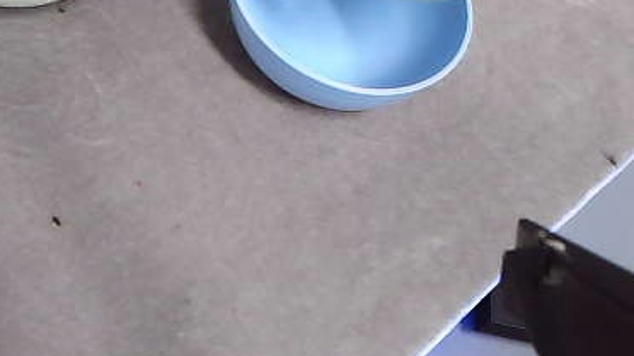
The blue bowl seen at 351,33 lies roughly thirty-three centimetres from the fingertips.
